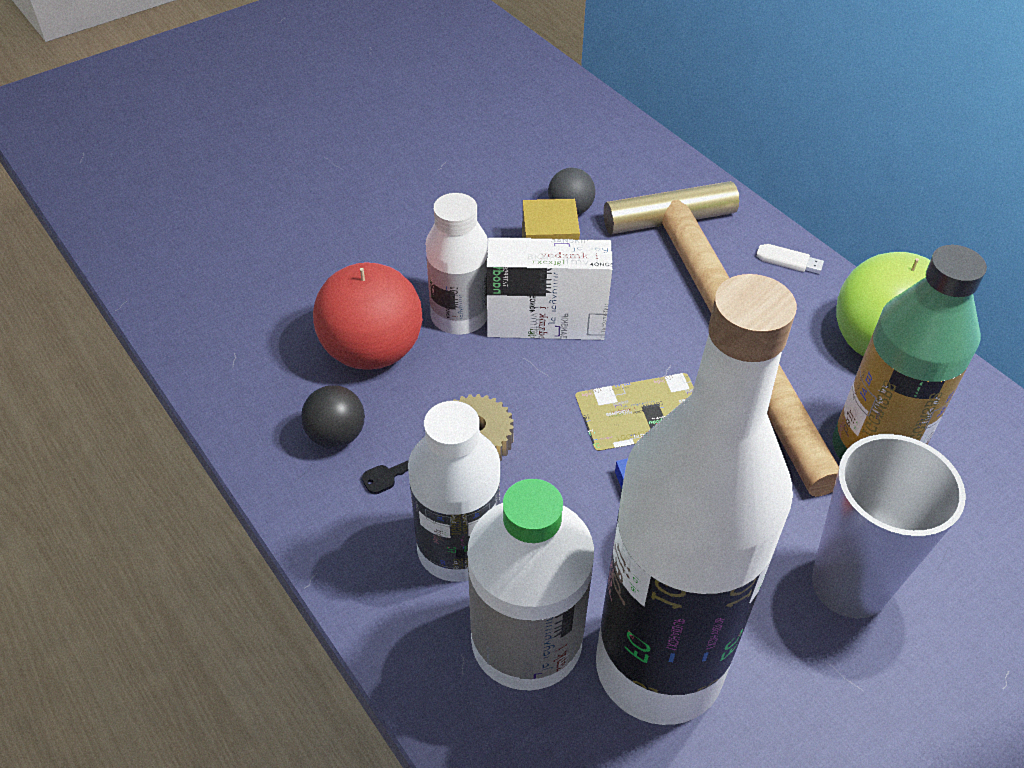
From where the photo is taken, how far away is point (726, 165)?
1.325 metres

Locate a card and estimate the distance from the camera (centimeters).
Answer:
(630, 408), 74.1 centimeters

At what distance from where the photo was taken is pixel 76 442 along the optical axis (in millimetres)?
1808

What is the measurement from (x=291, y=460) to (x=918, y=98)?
73.2 cm

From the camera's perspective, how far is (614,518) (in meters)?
0.682

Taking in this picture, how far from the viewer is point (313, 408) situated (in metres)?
0.689

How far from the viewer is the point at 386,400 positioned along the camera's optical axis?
0.745 metres

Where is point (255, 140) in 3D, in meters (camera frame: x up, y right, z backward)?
(0.221, -0.233, -0.942)

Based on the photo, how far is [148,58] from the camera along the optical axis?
3.369 ft

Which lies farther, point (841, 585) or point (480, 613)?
point (841, 585)

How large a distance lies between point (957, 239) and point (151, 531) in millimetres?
1276

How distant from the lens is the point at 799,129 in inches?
46.99

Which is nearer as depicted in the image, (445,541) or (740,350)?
(740,350)

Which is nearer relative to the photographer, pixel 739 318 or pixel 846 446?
pixel 739 318

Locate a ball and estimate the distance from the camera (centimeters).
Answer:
(573, 188), 84.8 centimeters

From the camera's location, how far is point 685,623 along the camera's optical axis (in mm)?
500

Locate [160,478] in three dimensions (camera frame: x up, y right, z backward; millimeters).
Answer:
(-160, -595, -1760)

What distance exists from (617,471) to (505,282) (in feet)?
0.517

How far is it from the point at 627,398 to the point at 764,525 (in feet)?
0.991
